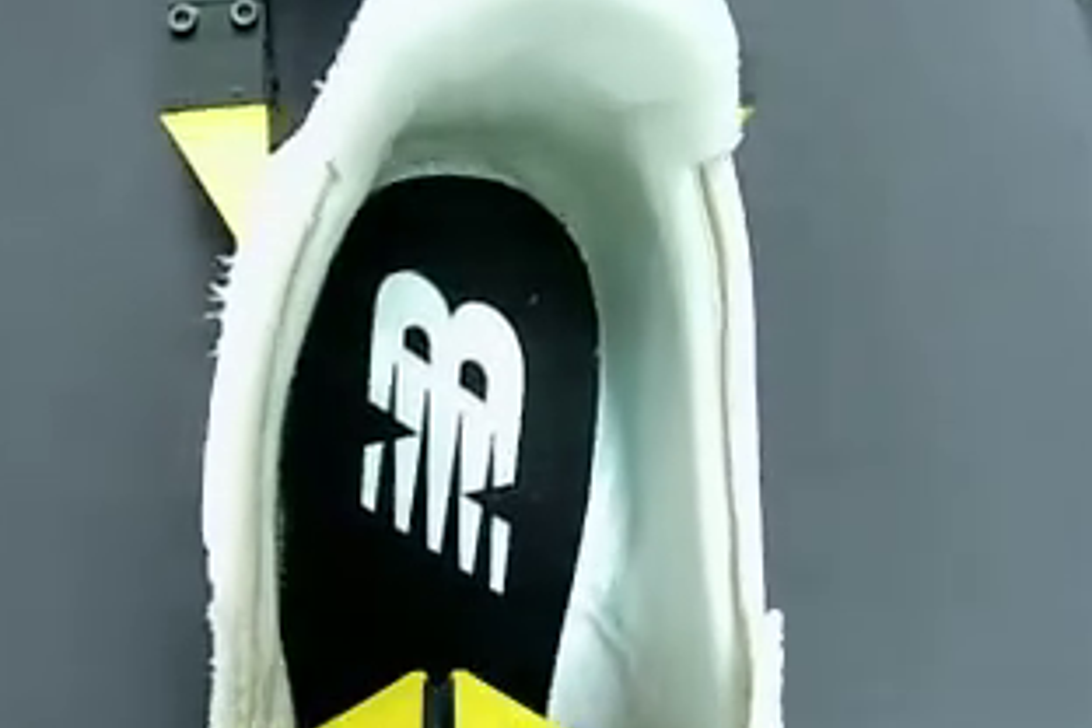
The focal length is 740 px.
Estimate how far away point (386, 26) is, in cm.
7.2
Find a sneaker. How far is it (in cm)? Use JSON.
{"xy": [481, 439], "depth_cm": 14.0}
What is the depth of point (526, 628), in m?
0.143
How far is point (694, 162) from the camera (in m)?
0.092
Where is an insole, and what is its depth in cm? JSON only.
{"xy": [449, 369], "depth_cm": 13.8}
